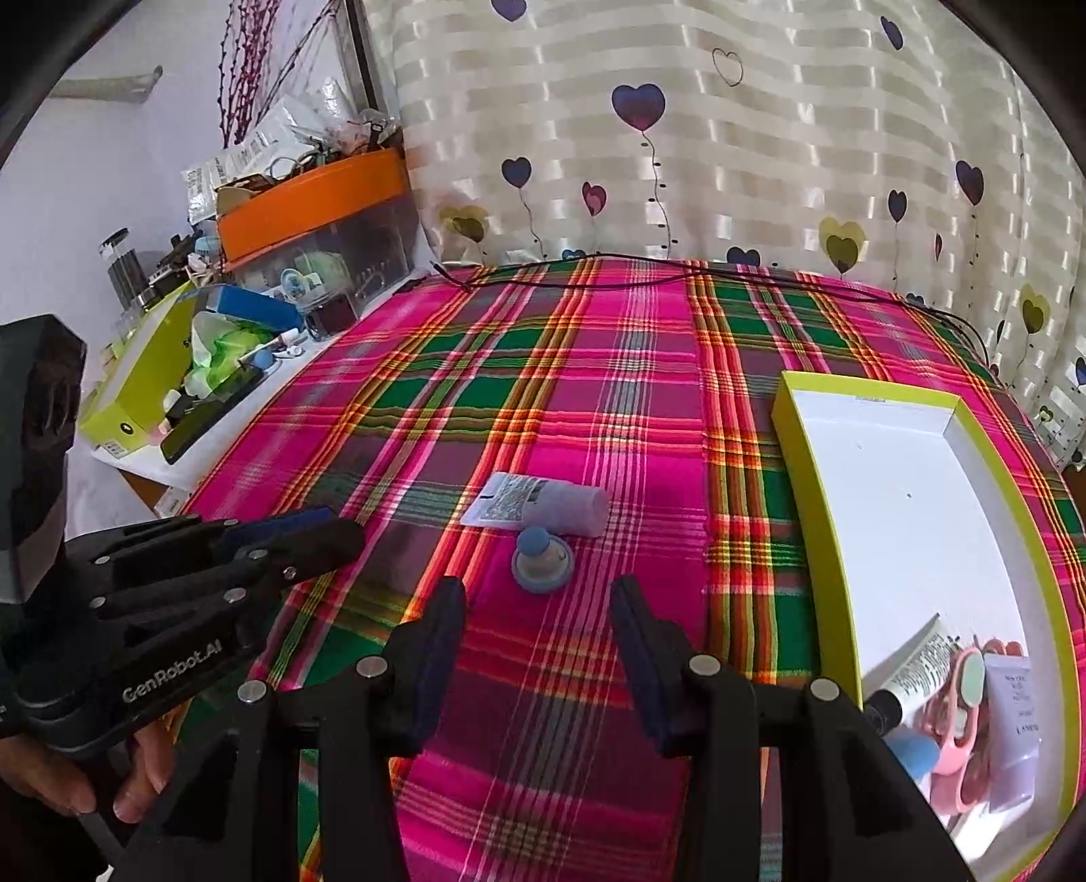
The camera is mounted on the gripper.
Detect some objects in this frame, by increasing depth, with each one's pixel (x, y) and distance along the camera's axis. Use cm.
1. translucent purple tube: [559, 507]; 18.1 cm
2. orange lidded plastic bin: [349, 226]; 44.0 cm

